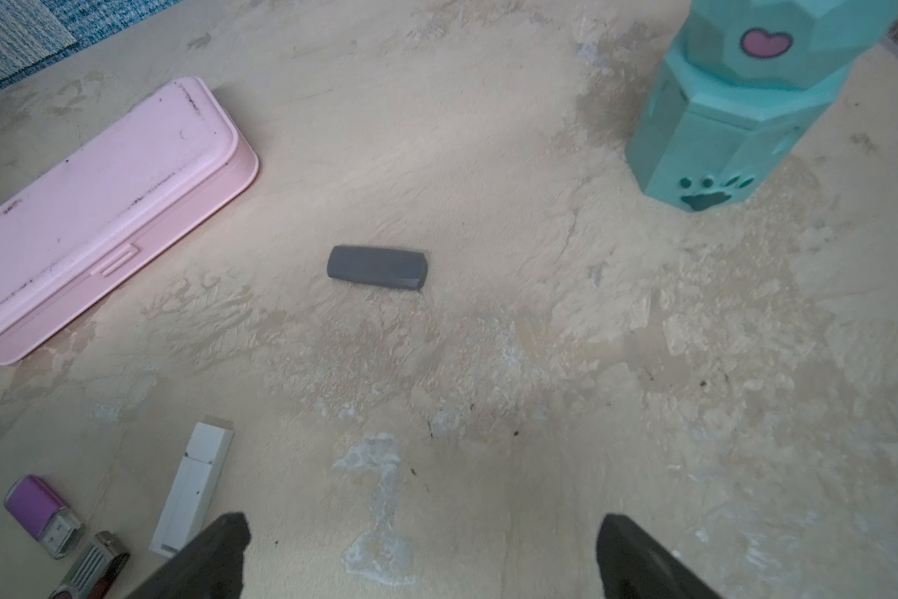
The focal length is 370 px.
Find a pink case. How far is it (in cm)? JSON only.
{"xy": [48, 253], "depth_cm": 21.9}
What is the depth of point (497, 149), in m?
0.218
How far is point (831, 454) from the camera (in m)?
0.141
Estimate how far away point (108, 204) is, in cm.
22.2
